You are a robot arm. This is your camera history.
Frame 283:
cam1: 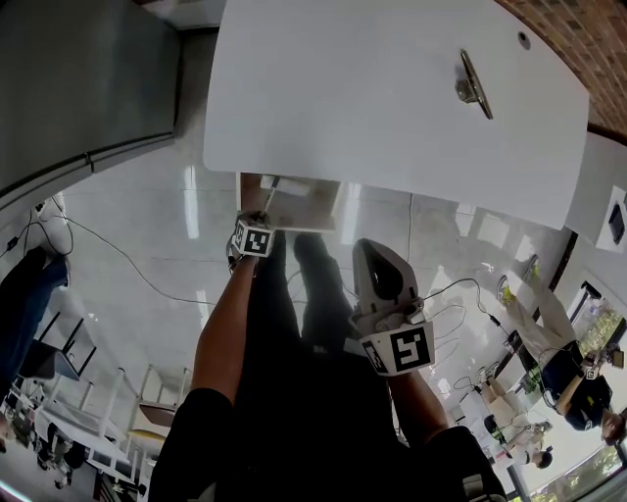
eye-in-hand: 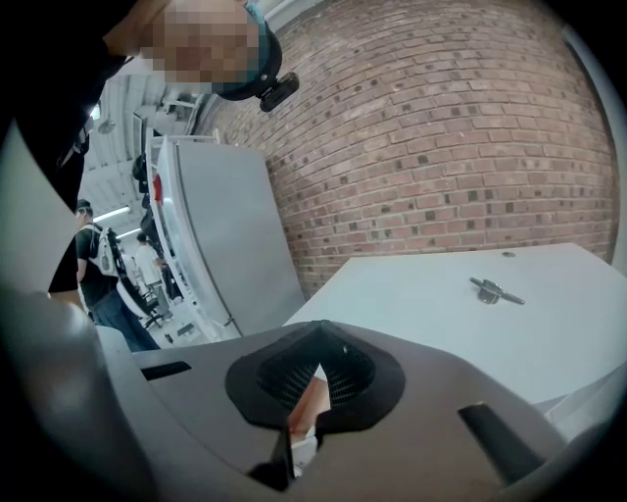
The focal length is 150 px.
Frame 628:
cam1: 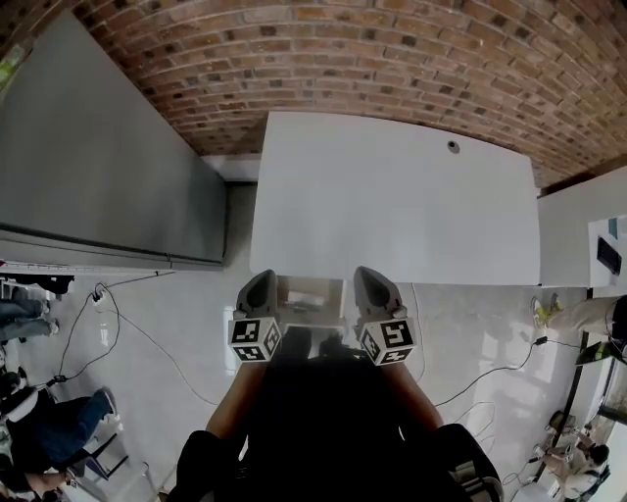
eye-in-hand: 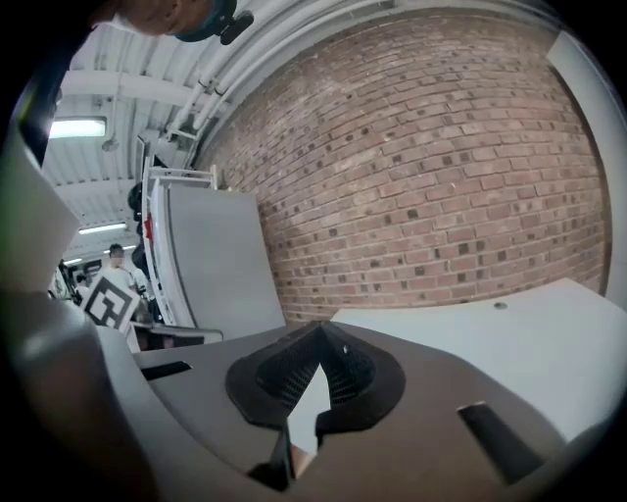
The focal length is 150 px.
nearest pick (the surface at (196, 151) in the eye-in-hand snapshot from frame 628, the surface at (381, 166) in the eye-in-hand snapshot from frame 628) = The surface at (381, 166) in the eye-in-hand snapshot from frame 628
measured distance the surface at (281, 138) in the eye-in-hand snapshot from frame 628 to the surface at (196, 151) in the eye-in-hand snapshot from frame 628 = 164 cm
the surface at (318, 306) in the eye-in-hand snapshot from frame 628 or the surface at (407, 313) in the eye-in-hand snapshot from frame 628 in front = The surface at (407, 313) in the eye-in-hand snapshot from frame 628
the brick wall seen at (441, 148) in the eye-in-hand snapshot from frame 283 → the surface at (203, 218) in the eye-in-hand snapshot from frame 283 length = 101 cm
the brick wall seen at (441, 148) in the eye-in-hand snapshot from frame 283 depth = 42 cm
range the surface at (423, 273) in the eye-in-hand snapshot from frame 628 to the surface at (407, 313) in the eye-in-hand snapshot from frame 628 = 19 cm
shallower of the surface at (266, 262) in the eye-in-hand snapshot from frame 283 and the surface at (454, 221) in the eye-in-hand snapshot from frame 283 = The surface at (454, 221) in the eye-in-hand snapshot from frame 283
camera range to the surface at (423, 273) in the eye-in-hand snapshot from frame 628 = 54 cm
